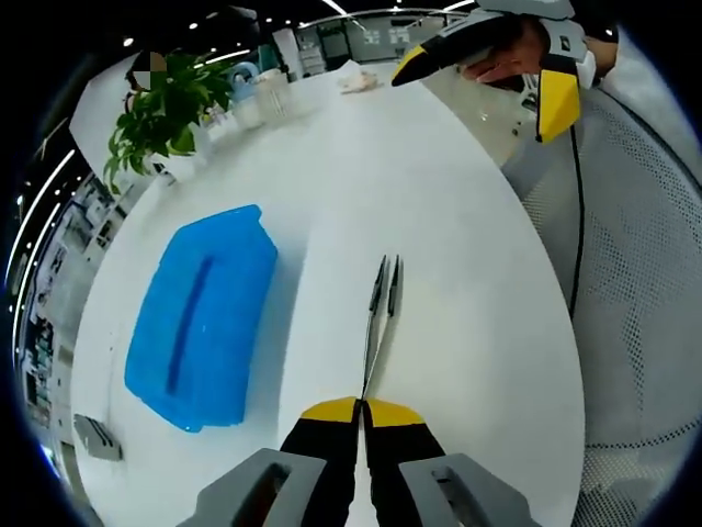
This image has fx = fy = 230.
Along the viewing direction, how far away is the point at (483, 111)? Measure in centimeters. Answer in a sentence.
Measured from the camera, the point at (483, 111) is 190.3 centimeters away.

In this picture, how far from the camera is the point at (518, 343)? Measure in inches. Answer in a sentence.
The camera is separated from the point at (518, 343) by 5.0 inches.

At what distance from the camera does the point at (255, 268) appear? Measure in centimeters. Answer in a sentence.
The range from the camera to the point at (255, 268) is 16.7 centimeters.

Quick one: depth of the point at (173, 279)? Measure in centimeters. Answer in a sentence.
The estimated depth of the point at (173, 279) from the camera is 17.7 centimeters.

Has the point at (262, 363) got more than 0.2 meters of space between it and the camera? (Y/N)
N

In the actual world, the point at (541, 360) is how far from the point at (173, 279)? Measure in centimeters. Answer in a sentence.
The direct distance between the point at (541, 360) and the point at (173, 279) works out to 32.6 centimeters.

